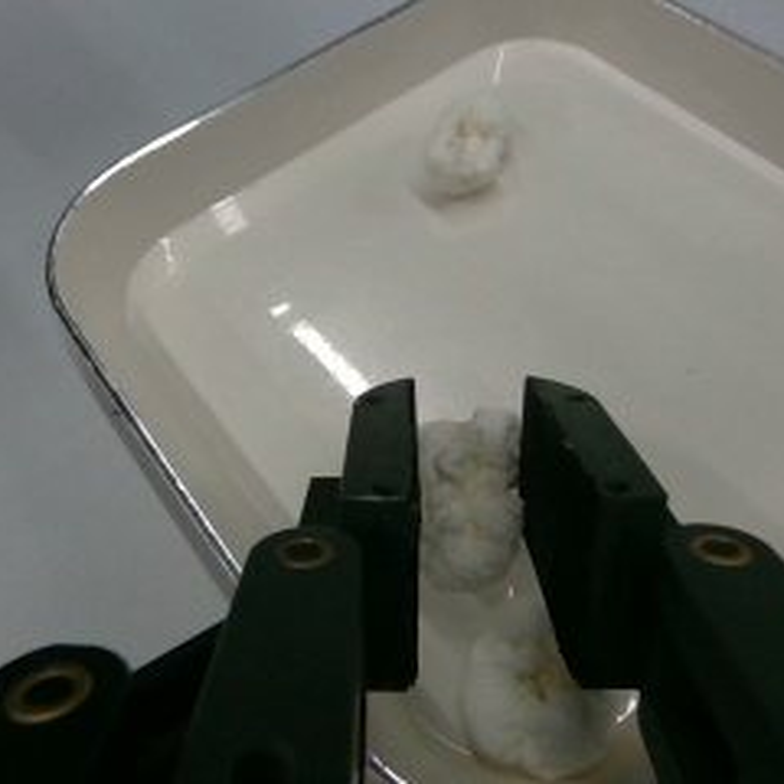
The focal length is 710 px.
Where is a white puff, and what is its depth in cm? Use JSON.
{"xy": [465, 151], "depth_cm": 15.3}
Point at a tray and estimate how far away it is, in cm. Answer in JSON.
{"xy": [730, 256], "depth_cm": 14.6}
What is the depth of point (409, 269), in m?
0.151
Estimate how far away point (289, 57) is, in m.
0.196
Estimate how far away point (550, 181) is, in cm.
16.1
